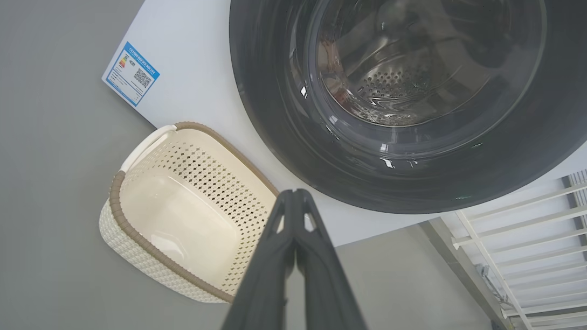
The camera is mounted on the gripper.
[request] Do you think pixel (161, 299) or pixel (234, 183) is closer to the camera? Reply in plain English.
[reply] Pixel (161, 299) is closer to the camera.
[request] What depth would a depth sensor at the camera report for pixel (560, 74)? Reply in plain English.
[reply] Its depth is about 27.2 cm.
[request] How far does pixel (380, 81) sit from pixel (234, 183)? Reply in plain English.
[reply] About 32.4 cm, straight-line.
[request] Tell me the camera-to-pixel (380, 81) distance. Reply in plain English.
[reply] Roughly 37.9 cm from the viewpoint.
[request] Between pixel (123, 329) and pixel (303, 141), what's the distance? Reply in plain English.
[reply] Roughly 35.5 cm.
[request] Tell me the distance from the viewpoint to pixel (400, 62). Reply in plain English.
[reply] It's about 35.3 cm away.
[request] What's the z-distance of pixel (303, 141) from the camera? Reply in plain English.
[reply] About 40.2 cm.
